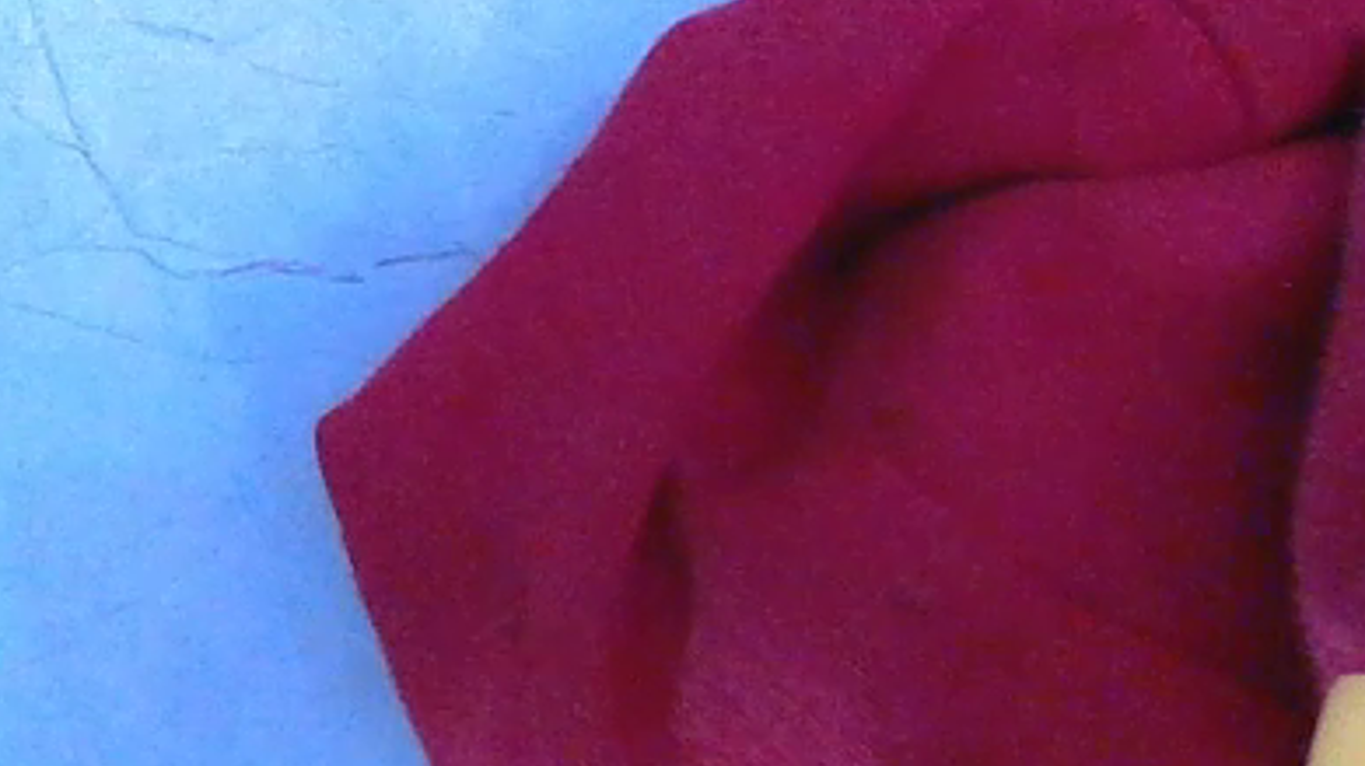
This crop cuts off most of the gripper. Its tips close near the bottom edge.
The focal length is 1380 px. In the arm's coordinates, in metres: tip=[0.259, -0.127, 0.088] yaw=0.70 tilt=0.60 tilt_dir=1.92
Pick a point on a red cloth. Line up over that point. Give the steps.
Red cloth: pixel (1181, 281)
Spot straight below the gripper: (556, 657)
Gap right in the picture ≈ 0.055 m
Gap up in the picture ≈ 0.033 m
Picture right, in the arm's axes = (cos(yaw), sin(yaw)) = (cos(0.70), sin(0.70)) = (0.765, 0.644)
Picture up, in the arm's axes = (-sin(yaw), cos(yaw)) = (-0.644, 0.765)
Move = gap right × picture right + gap up × picture up = 0.055 × (0.765, 0.644) + 0.033 × (-0.644, 0.765) = (0.021, 0.061) m
New position = tip + move = (0.259, -0.127) + (0.021, 0.061) = (0.280, -0.066) m
Distance to move = √(0.021² + 0.061²) = 0.065 m
Already lined up (within 0.02 m)? 0.065 ≥ 0.02, so no
